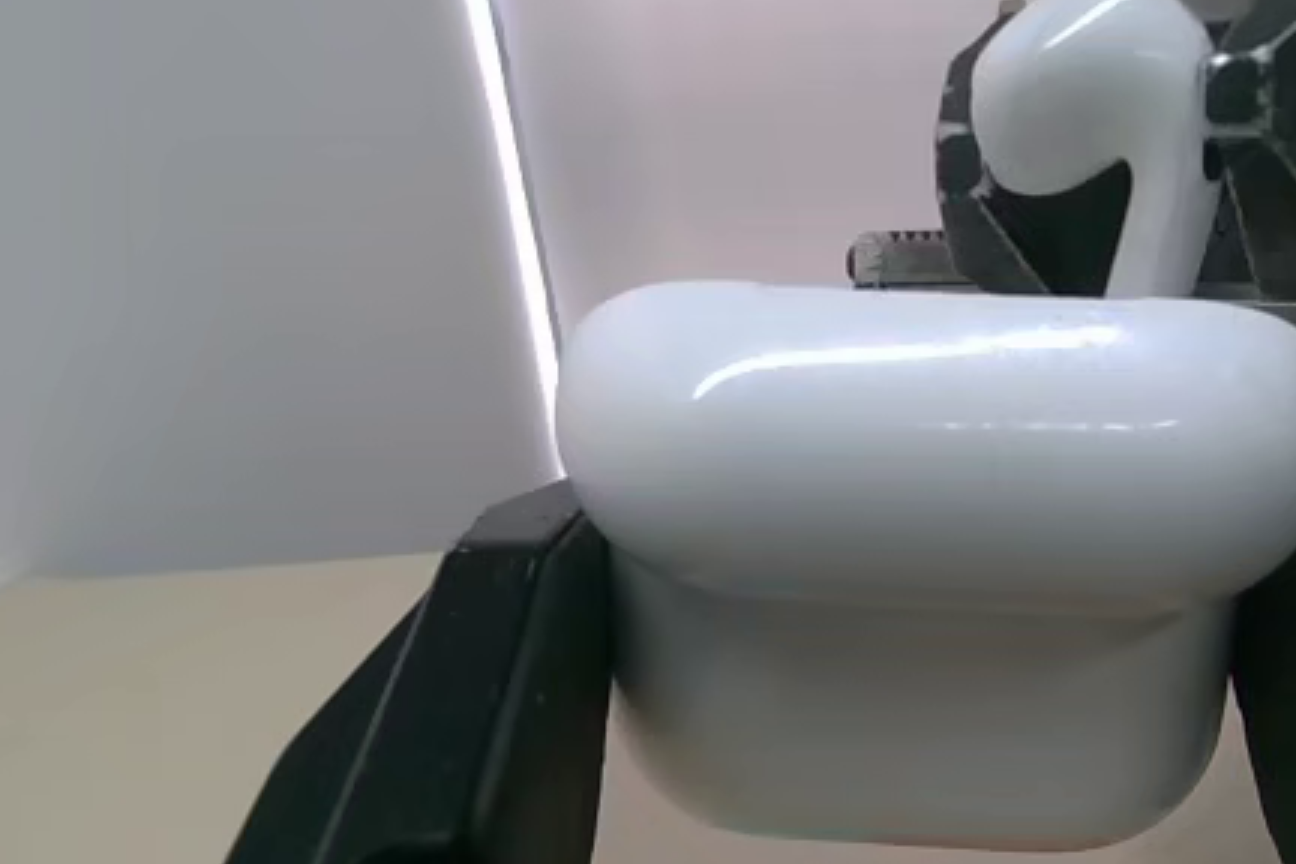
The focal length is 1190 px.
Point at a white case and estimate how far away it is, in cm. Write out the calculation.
Location: (952, 550)
Opposite edges: (614, 556), (1256, 582)
Apparent size = √((1256 - 614)² + (582 - 556)²) = 643 px
True size ≈ 4.4 cm
Depth = focal length × true size / apparent size = 1190 × 4.4 / 643 = 8.1 cm
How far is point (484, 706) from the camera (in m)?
0.07
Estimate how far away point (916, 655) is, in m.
0.09
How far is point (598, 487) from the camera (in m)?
0.08
